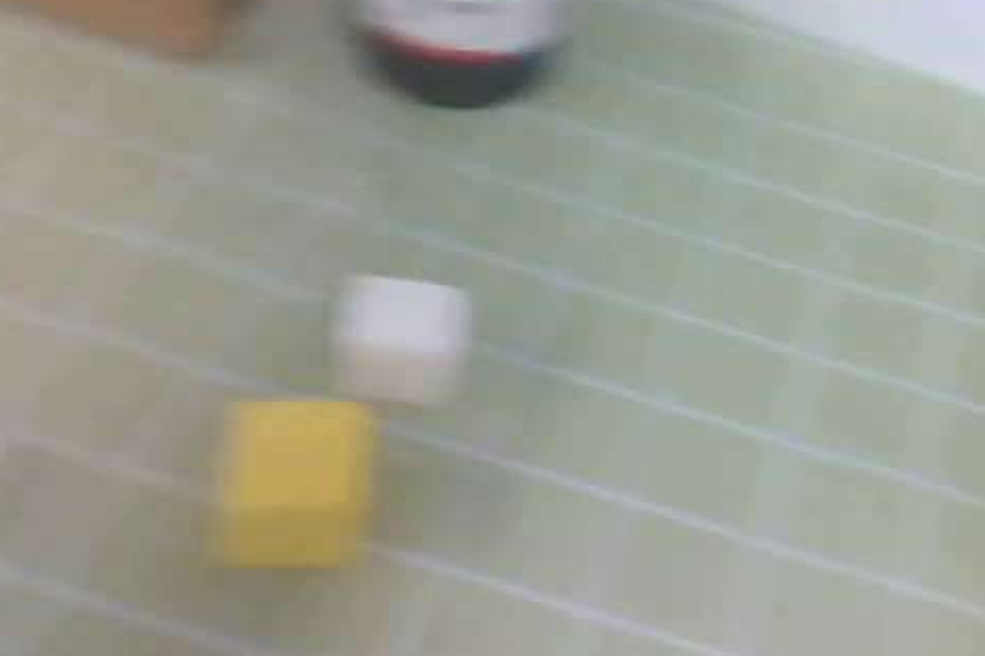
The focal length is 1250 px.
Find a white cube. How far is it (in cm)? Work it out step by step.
Pixel: (402, 336)
Opposite edges: (392, 399), (409, 280)
Apparent span = √((409 − 392)² + (399 − 280)²) = 120 px
Physical span ≈ 4.0 cm
Distance = focal length × physical span ÷ apparent span = 1250 × 4.0 ÷ 120 = 41.7 cm
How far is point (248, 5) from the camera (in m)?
0.54
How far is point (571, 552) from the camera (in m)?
0.38
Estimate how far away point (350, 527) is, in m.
0.36
